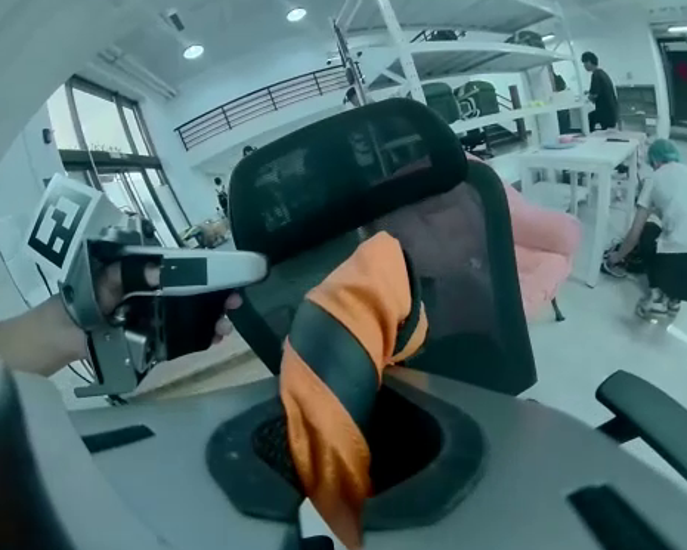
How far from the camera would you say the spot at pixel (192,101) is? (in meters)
5.09 m
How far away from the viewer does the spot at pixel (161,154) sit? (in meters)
4.79 m
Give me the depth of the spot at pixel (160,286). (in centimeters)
13 cm
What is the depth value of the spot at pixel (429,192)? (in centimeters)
34 cm
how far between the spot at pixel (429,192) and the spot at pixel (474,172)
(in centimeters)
10 cm
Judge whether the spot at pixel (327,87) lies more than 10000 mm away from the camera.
Nope
